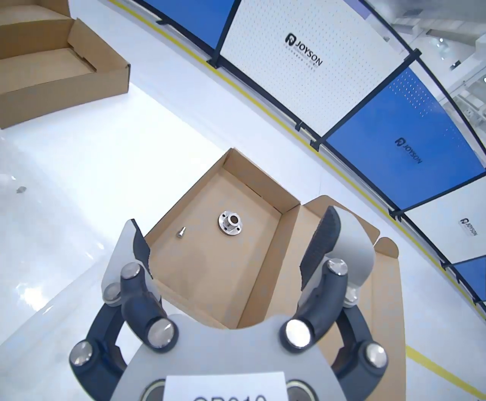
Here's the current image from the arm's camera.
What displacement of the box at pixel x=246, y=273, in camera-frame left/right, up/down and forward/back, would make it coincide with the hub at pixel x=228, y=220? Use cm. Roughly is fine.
3 centimeters left, 10 centimeters up, 2 centimeters forward
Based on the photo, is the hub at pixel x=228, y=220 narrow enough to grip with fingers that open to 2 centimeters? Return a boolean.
false
